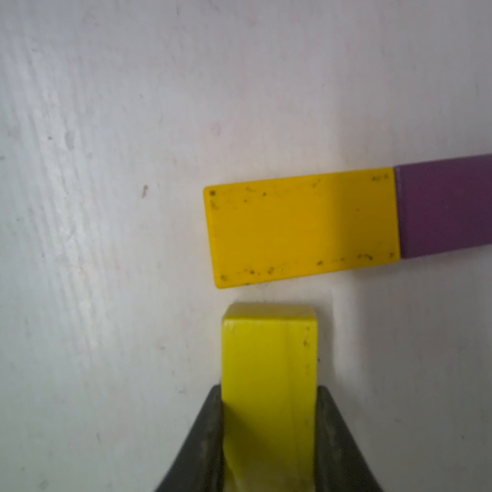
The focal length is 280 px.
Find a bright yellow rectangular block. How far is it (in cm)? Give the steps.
Location: (290, 228)
Edges: (209, 238), (397, 218)
Apparent size = sqrt((397 - 209)^2 + (238 - 218)^2) = 189 px
True size: about 6.0 cm
Depth = focal length * true size / apparent size = 280 * 6.0 / 189 = 8.9 cm
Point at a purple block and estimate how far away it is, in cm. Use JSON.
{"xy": [478, 200], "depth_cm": 9.3}
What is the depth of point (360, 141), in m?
0.099
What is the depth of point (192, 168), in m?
0.091
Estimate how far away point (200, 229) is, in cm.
9.4
